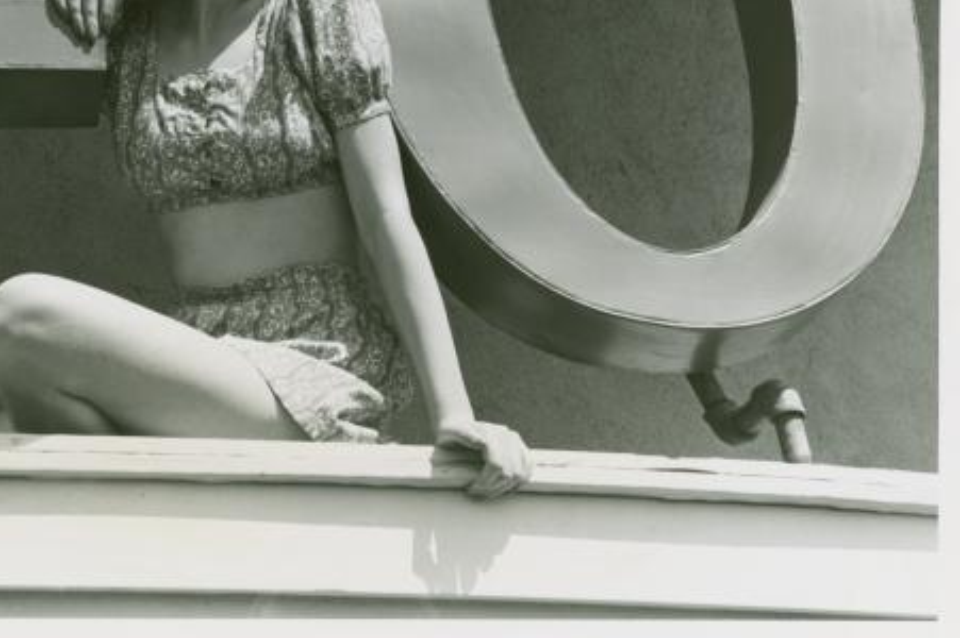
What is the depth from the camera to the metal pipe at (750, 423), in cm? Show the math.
Opposite edges: (687, 377), (812, 460)
Physical size parallel to the image plane ≈ 29.2 cm
Size in the image = √((812 − 687)² + (460 − 377)²) = 150 px
Focal length ≈ 2910 px
Depth = focal length × physical size ÷ size in the image = 2910 × 29.2 ÷ 150 = 566.5 cm
